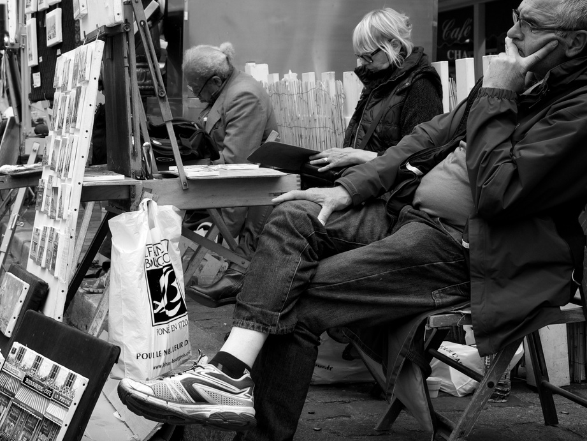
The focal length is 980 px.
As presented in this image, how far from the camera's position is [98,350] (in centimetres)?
279

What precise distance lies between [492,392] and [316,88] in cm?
306

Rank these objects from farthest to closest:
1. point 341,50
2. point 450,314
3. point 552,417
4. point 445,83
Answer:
1. point 341,50
2. point 445,83
3. point 552,417
4. point 450,314

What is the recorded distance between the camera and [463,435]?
2910 mm

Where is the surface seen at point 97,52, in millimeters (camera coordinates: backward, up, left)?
(-3590, 623, 727)

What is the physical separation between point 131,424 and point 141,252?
0.76 m

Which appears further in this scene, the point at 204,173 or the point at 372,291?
the point at 204,173

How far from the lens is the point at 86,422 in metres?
2.77

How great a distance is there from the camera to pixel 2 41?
9.72 metres

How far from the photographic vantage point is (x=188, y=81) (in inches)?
216

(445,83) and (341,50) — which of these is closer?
(445,83)

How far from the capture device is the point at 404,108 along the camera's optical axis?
427 cm

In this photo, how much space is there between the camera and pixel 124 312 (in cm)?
335

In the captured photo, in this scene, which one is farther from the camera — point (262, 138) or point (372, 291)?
point (262, 138)

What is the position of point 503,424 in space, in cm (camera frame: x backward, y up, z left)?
(-357, -73, -75)

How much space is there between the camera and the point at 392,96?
4310 mm

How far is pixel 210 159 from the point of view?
5.15 meters

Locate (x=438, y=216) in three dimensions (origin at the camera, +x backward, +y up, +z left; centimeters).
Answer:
(-319, 1, -47)

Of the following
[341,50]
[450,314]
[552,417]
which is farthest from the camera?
[341,50]

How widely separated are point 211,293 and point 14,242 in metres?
2.62

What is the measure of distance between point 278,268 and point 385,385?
551 mm

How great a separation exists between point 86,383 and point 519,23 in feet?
5.54

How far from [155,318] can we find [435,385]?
1.21 metres
